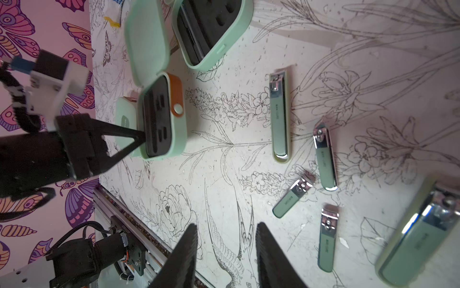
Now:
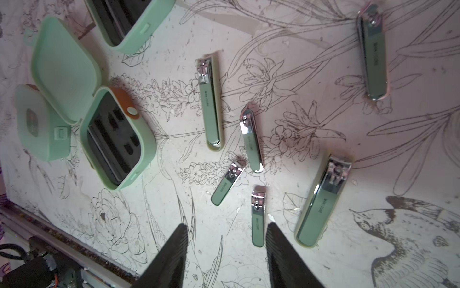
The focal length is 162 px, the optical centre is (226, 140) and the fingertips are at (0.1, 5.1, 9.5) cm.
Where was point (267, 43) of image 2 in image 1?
[349, 55]
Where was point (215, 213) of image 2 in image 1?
[276, 225]
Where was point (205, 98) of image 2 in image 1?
[276, 111]
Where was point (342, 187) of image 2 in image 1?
[453, 223]
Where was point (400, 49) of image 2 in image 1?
out of view
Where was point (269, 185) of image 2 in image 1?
[343, 206]
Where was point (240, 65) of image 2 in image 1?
[316, 78]
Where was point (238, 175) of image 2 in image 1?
[307, 190]
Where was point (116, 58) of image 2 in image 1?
[192, 74]
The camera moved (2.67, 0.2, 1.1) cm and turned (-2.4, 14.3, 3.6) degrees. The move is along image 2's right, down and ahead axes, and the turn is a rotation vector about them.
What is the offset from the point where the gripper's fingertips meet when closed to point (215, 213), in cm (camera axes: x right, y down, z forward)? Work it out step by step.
Same point in image 1: (276, 225)
Lens distortion: small
Corrected for the turn = (276, 225) rotated by (2.4, -14.3, -3.6) degrees = (238, 211)
Shift in x = 238 - 215 = 23 px
Pixels from centre = 238 - 226 = 12 px
Depth = (focal length * move right - pixels from centre * move ahead) / shift = (162 * 2.67 - 12 * 1.1) / 23 = (432.54 - 13.2) / 23 = 419.34 / 23 = 18.2 cm
Right of the camera ~ -1.2 cm
Down from the camera ~ 7.6 cm
From the fingertips = (right, down, depth) - fingertips = (-1.2, 7.6, 18.2) - (0.1, 5.1, 9.5) = (-1.3, 2.5, 8.7) cm
Between the fingers? no
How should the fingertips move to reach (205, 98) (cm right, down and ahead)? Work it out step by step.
Same point in image 1: (276, 111)
Lens distortion: small
Corrected for the turn = (276, 111) rotated by (2.4, -14.3, -3.6) degrees = (232, 104)
Shift in x = 232 - 205 = 27 px
Pixels from centre = 232 - 226 = 6 px
Depth = (focal length * move right - pixels from centre * move ahead) / shift = (162 * 2.67 - 6 * 1.1) / 27 = (432.54 - 6.6) / 27 = 425.94 / 27 = 15.8 cm
Right of the camera ~ -2.0 cm
Down from the camera ~ -3.8 cm
From the fingertips = (right, down, depth) - fingertips = (-2.0, -3.8, 15.8) - (0.1, 5.1, 9.5) = (-2.1, -8.9, 6.3) cm
Between the fingers? no
